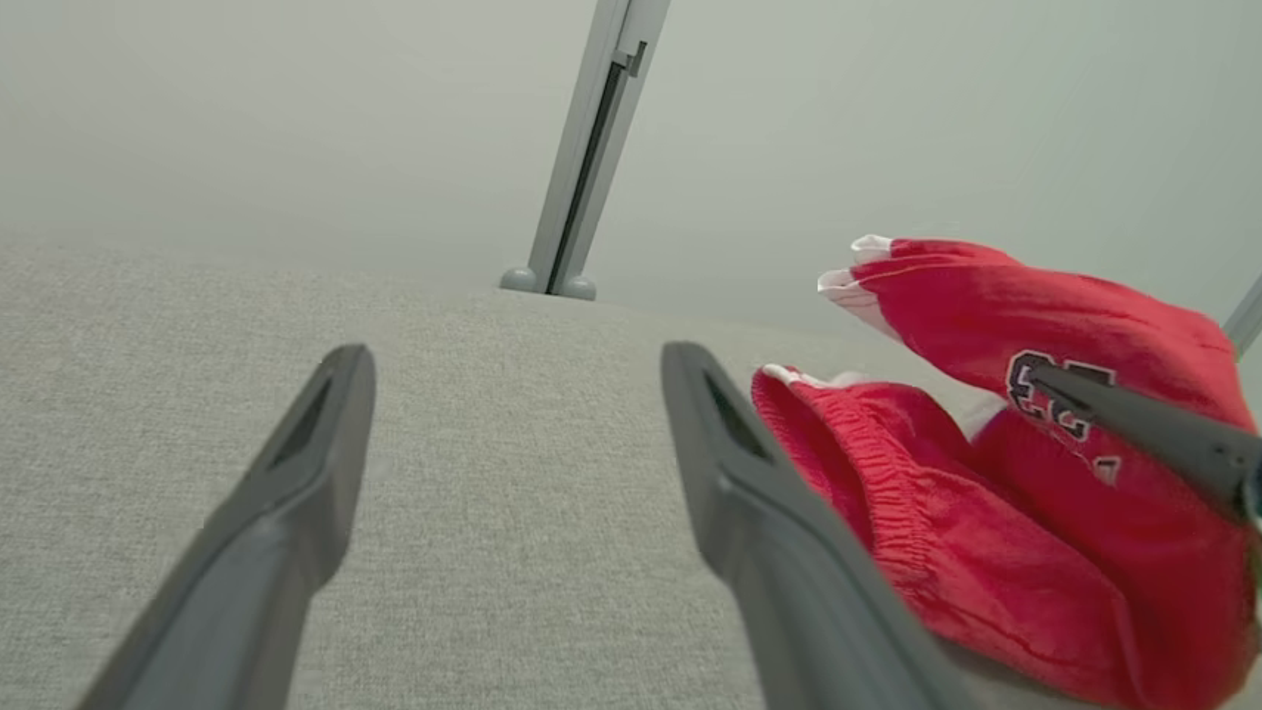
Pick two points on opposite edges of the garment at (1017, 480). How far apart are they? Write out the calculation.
Actual size ≈ 14.2 cm
Edge pixels: (958, 643), (1092, 279)
Size in the image = √((1092 − 958)² + (643 − 279)²) = 388 px
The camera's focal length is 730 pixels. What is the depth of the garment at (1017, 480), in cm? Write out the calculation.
Depth = focal length × actual size ÷ size in the image = 730 × 14.2 ÷ 388 = 26.7 cm
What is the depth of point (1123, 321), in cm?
25.4
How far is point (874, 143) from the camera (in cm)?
79.6
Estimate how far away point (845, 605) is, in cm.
6.5
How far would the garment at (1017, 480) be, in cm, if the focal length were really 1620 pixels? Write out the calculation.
Depth = focal length × actual size ÷ size in the image = 1620 × 14.2 ÷ 388 = 59.3 cm
